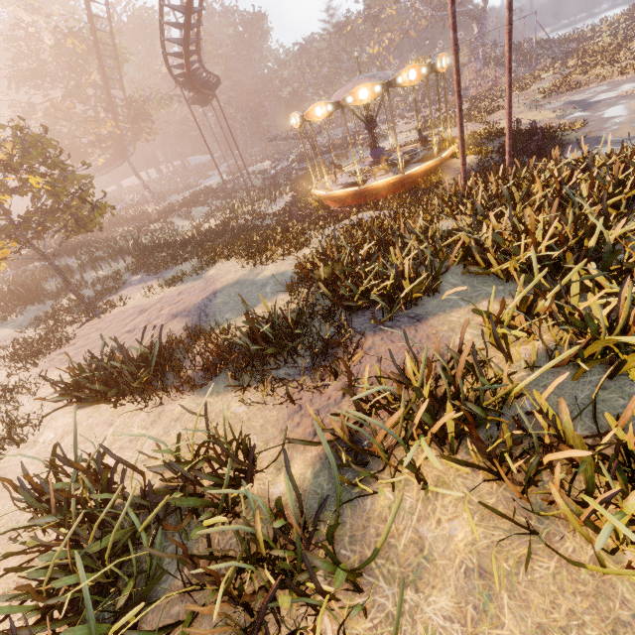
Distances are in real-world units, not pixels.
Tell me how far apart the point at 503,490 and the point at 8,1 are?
97.2m

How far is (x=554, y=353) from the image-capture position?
4.36 m

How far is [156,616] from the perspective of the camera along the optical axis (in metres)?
3.30

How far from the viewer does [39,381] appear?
29.2 feet

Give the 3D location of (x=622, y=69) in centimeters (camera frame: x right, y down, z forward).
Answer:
(2428, -1970, 2527)

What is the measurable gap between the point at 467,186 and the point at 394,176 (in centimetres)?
584

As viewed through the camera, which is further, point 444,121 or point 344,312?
point 444,121

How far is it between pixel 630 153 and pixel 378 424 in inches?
368

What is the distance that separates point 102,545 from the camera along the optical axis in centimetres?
356

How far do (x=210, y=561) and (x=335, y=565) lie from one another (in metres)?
1.64

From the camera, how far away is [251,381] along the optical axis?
598cm

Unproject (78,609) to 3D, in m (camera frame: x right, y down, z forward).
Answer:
(-2.56, 3.13, 3.40)

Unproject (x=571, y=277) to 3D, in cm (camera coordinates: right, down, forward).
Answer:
(351, -55, 438)

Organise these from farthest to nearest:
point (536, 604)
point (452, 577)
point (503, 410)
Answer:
point (503, 410), point (452, 577), point (536, 604)

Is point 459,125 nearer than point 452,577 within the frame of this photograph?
No

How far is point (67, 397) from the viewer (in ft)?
23.1

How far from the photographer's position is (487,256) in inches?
241

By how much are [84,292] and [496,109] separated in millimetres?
32967

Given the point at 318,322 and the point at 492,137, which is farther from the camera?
the point at 492,137

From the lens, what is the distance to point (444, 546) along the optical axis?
3.03 m

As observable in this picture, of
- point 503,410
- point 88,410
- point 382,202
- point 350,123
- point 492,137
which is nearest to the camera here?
point 503,410

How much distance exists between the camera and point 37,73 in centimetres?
3133

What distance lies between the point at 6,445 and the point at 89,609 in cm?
584
